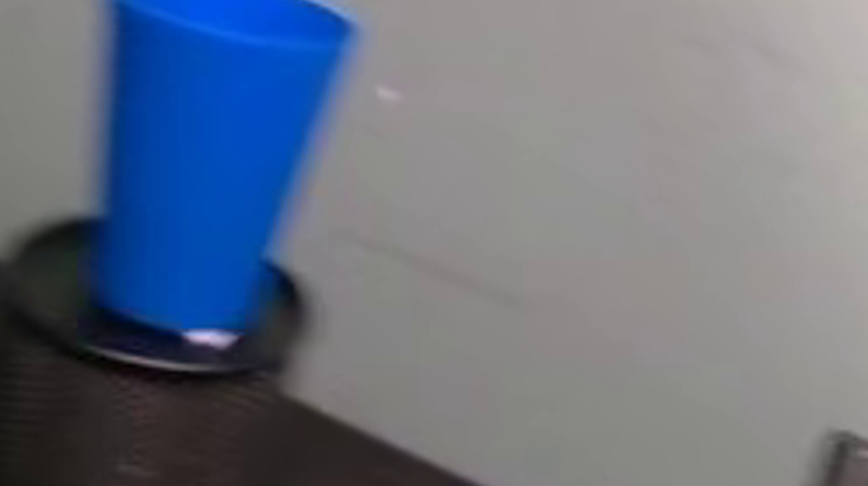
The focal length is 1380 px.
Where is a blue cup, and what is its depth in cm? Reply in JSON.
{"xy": [225, 64], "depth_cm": 31.9}
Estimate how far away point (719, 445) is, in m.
0.745
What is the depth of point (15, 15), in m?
0.885
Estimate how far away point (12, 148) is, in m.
0.914
